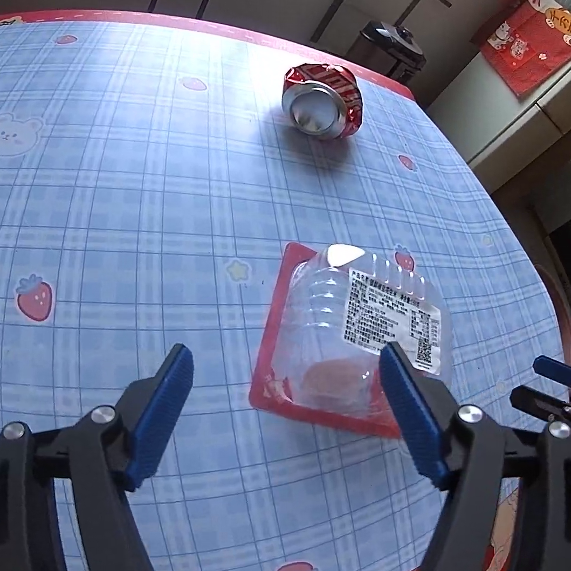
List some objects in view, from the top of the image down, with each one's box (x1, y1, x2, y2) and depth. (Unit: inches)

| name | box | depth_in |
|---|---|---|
| black rice cooker | [346, 21, 426, 84] | 37.6 |
| crushed red can | [282, 64, 362, 139] | 11.2 |
| clear plastic container | [272, 244, 451, 422] | 7.3 |

